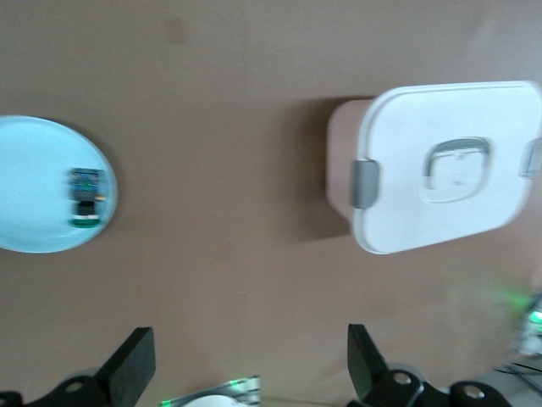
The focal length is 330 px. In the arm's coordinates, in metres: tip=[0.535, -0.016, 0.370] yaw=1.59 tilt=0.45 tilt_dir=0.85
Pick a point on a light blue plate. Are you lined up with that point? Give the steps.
Light blue plate: pixel (40, 150)
Where the gripper would land: (182, 162)
Offset right in the picture ≈ -0.177 m
Offset up in the picture ≈ 0.036 m
Picture right, in the arm's axes = (cos(yaw), sin(yaw)) = (cos(1.59), sin(1.59)) = (-0.019, 1.000)
Picture up, in the arm's axes = (-sin(yaw), cos(yaw)) = (-1.000, -0.019)
Move = offset right × picture right + offset up × picture up = -0.177 × (-0.019, 1.000) + 0.036 × (-1.000, -0.019) = (-0.033, -0.178) m
New position = tip + move = (0.535, -0.016) + (-0.033, -0.178) = (0.502, -0.194) m
Distance to move = √((-0.033)² + (-0.178)²) = 0.181 m
Lined up (within 0.02 m)? 0.181 ≥ 0.02, so no
